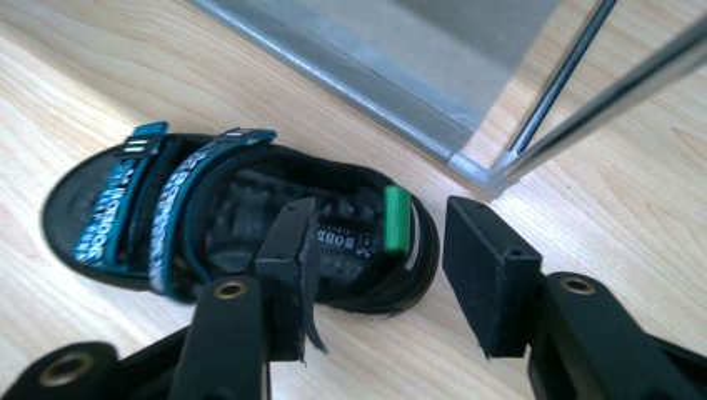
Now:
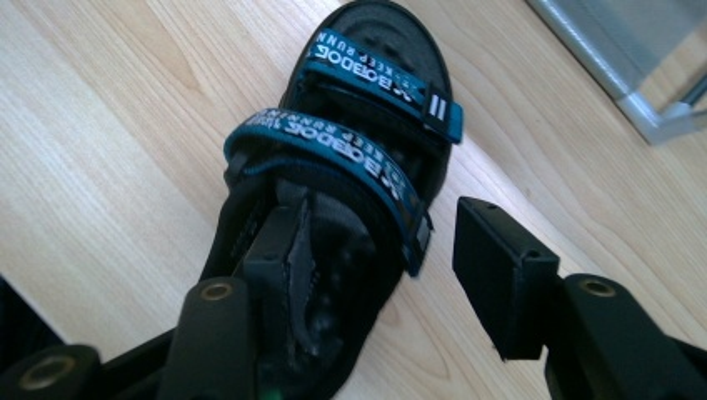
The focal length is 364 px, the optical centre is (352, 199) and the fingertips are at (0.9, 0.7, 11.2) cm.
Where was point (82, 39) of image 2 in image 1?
out of view
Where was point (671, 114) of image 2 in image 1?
[500, 165]
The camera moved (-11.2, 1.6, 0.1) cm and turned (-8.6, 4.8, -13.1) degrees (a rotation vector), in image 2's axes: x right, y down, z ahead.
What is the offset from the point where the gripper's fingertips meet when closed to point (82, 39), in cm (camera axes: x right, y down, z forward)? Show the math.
In image 1: out of view, so can't triangulate
Estimated depth ≈ 17.6 cm
Right of the camera ≈ -13.2 cm
Down from the camera ≈ -7.9 cm
From the fingertips = (right, down, depth) - fingertips = (-13.2, -7.9, 17.6) - (0.9, 0.7, 11.2) = (-14.1, -8.6, 6.4) cm
Would the fingertips close on that exact spot? no
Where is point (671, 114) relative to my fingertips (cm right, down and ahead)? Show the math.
In image 1: (500, 165)
Lens distortion: small
Without the rotation = (500, 165) rotated by (8.6, -4.8, 13.1) degrees = (478, 142)
Disparity in x = 478 - 671 = -193 px
Pixels from centre = 478 - 352 = 126 px
Depth = (focal length × move right - pixels from centre × move ahead) / disparity = (364 × (-11.2) - 126 × 0.1) / (-193) = (-4076.8 - 12.6) / (-193) = -4089.4 / (-193) = 21.2 cm
Right of the camera = (x - centre x) × depth / focal length = (671 - 352) × 21.2 / 364 = 18.6 cm
Down from the camera = (y - centre y) × depth / focal length = (114 - 199) × 21.2 / 364 = -5.0 cm
From the fingertips = (right, down, depth) - fingertips = (18.6, -5.0, 21.2) - (0.9, 0.7, 11.2) = (17.7, -5.7, 10.0) cm
Would the fingertips close on that exact spot? no
